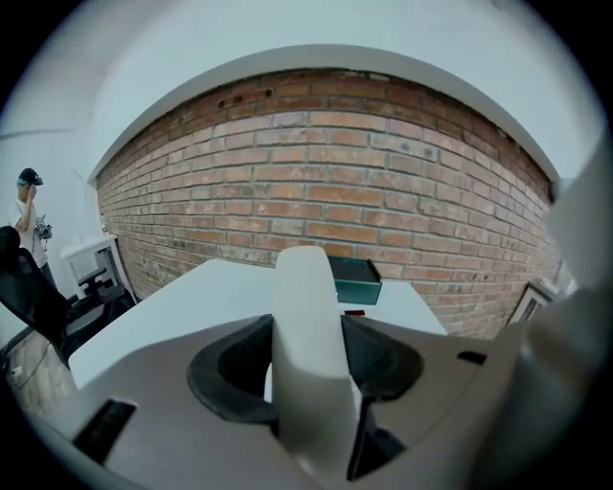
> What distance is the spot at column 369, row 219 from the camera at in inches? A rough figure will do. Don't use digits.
Seventeen inches.
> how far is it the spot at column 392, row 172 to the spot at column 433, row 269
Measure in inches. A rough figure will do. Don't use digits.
Fifteen inches.
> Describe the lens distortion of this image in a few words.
Strong fisheye distortion with dark corners.
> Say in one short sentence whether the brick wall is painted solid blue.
No, the bricks are reddish-orange and brown.
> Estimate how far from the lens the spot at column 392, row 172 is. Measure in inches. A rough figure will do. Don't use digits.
Fifteen inches.
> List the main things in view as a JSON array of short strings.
["brick wall", "white table", "dark green box", "gripper", "black office chair", "person wearing a cap", "picture frame"]
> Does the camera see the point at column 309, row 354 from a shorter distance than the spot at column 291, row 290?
Yes.
